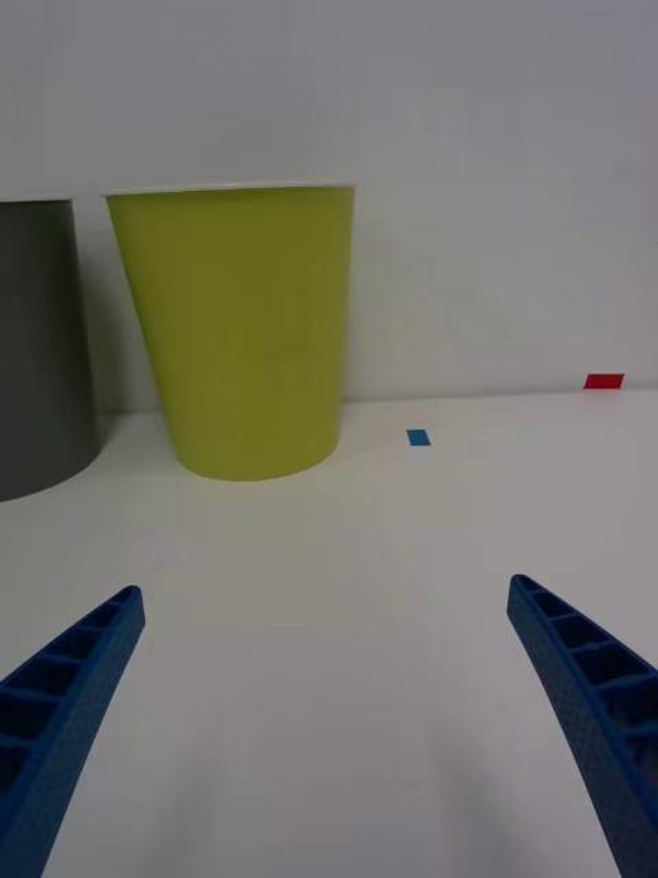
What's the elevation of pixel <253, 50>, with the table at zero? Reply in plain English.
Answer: Its height is 34.1 cm.
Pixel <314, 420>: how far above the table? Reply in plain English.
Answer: It's 4.3 cm up.
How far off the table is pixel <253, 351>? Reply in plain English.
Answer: It's 11.5 cm up.
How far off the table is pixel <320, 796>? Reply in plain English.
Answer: It's 0.0 cm up.
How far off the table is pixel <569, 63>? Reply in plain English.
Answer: Its height is 32.5 cm.
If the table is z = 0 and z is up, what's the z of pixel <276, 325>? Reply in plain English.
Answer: Its height is 13.3 cm.
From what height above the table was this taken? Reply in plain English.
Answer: The camera is at 22.4 cm.
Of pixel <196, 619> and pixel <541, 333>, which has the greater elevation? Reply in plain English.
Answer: It's pixel <541, 333>.
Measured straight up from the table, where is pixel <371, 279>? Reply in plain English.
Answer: Its height is 13.7 cm.
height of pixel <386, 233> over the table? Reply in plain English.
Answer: Its height is 18.3 cm.
